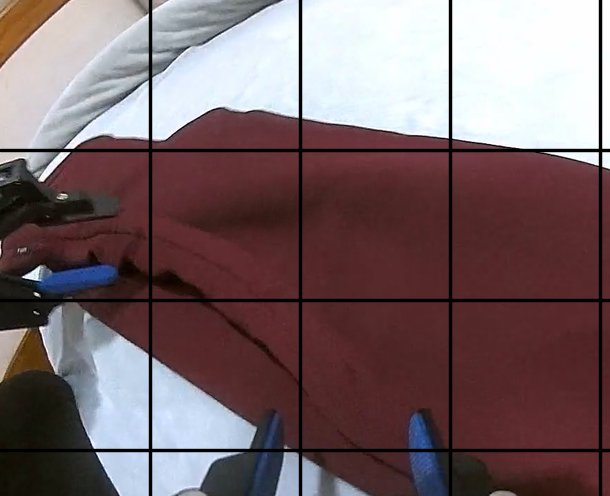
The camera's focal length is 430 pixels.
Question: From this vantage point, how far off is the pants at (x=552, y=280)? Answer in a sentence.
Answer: The pants at (x=552, y=280) sit about 16.0 cm away.

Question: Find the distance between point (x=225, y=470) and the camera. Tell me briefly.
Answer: 8.6 cm from the camera.

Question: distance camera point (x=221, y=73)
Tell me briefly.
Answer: Estimated at 57.4 cm.

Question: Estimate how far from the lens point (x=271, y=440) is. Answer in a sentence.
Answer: It's about 10.3 cm away.

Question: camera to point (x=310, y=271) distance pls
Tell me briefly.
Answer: About 22.9 cm from the camera.

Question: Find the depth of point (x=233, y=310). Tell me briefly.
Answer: Looks like 23.5 cm.

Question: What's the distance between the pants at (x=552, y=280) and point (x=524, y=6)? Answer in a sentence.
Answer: They're about 33.3 cm apart.

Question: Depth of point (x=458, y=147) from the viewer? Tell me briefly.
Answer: Around 22.7 cm.

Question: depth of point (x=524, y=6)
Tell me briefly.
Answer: 33.6 cm, roughly.

